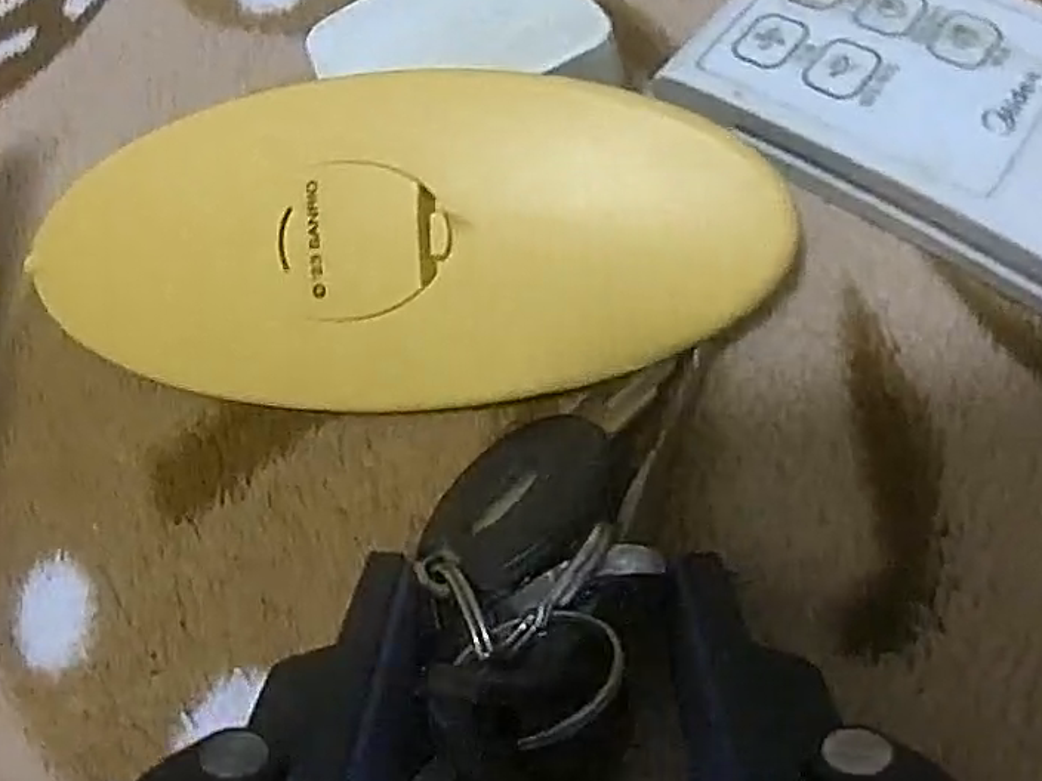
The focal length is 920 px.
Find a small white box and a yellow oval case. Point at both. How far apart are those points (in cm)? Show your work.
Small white box: at (489, 3), depth ≈ 15.8 cm
Yellow oval case: at (366, 243), depth ≈ 14.2 cm
Difference in the image plane ≈ 5.0 cm
Depth difference = 15.8 - 14.2 = 1.6 cm
Total distance = √(difference in the image plane² + depth difference²) = √(5.0² + 1.6²) = 5.2 cm
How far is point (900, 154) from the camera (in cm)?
12.8
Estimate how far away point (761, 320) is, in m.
0.14
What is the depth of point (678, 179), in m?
0.13
